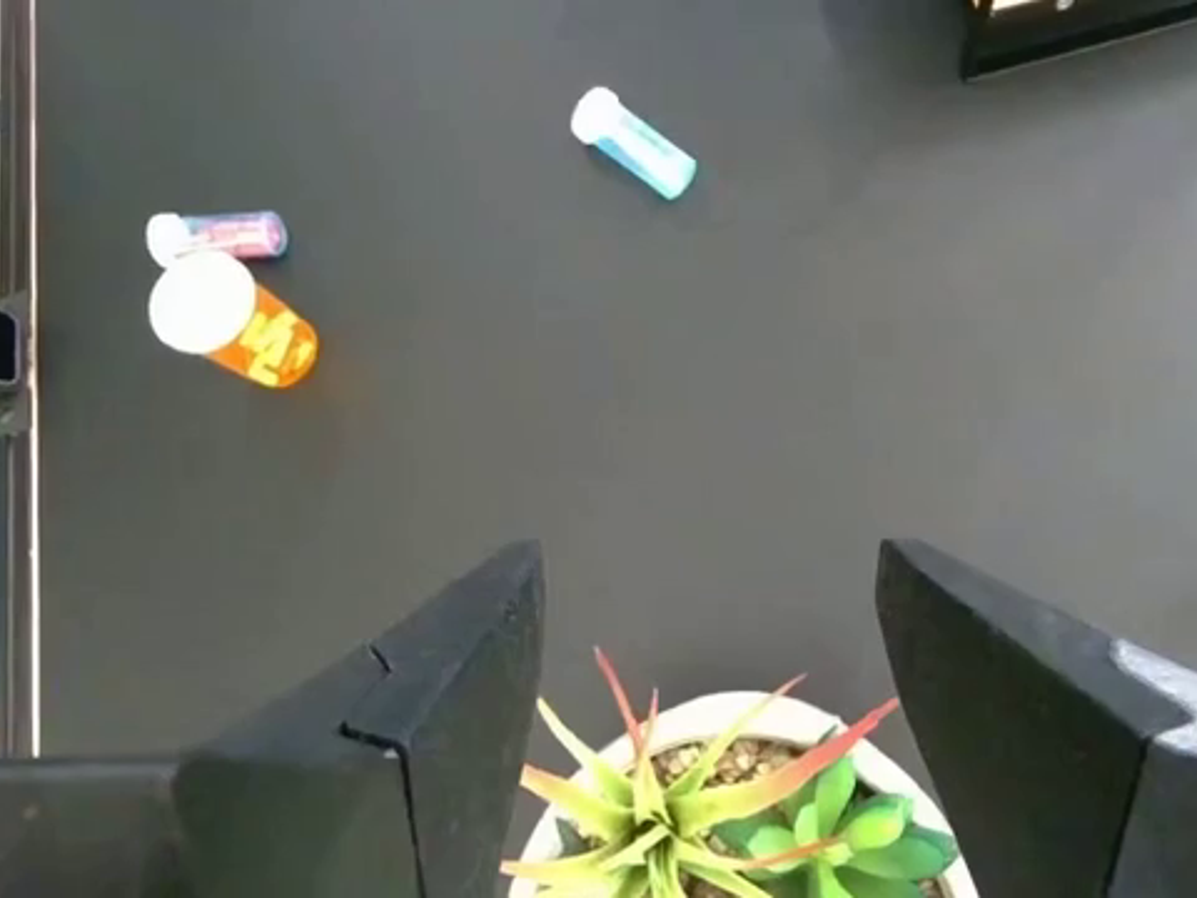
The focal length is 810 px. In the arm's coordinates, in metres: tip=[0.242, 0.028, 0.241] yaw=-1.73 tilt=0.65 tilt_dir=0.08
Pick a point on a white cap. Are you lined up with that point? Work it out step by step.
White cap: pixel (200, 298)
Spot straight below the gripper: (786, 639)
Error right in the image ≈ -0.248 m
Error up in the image ≈ 0.145 m
Image right, in the arm's axes = (cos(yaw), sin(yaw)) = (cos(-1.73), sin(-1.73)) = (-0.159, -0.987)
Image up, in the arm's axes = (-sin(yaw), cos(yaw)) = (0.987, -0.159)
Move = error right · image right + error up · image up = -0.248 · (-0.159, -0.987) + 0.145 · (0.987, -0.159) = (0.183, 0.222) m
Target = tip + move = (0.242, 0.028) + (0.183, 0.222) = (0.425, 0.250) m
Length of the move = √(0.183² + 0.222²) = 0.288 m
Lined up (within 0.02 m)? 0.288 ≥ 0.02, so no
